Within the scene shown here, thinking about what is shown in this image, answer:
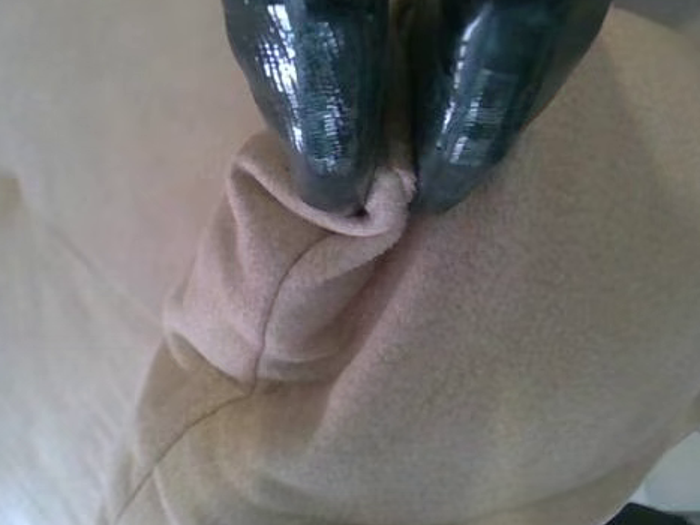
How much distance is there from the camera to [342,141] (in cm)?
6.9

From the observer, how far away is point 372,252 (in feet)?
0.32

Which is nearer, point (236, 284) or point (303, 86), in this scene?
point (303, 86)

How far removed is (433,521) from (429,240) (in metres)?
0.06

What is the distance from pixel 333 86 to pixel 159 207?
1.004 feet

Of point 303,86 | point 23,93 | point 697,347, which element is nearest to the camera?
point 303,86

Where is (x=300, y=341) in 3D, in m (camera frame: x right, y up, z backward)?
(-0.009, -0.014, -0.109)

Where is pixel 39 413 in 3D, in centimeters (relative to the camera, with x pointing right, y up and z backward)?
(-26.6, -12.9, -50.2)

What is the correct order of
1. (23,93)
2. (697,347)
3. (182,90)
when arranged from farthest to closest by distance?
(23,93) → (182,90) → (697,347)

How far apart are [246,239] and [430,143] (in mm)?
42

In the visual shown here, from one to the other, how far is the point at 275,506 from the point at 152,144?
276mm

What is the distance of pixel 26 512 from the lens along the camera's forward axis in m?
0.56

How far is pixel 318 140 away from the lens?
2.72 inches

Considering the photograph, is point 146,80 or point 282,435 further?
point 146,80

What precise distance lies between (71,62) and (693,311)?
399 mm

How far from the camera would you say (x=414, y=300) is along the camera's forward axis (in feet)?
0.35

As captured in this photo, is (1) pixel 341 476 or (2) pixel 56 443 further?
(2) pixel 56 443

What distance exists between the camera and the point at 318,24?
57mm

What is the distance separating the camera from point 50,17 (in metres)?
0.41

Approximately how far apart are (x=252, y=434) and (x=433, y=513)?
0.04m

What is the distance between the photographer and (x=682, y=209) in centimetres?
12.2

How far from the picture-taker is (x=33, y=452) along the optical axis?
0.52 m

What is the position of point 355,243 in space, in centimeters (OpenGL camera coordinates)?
(0.1, 0.3, -9.4)
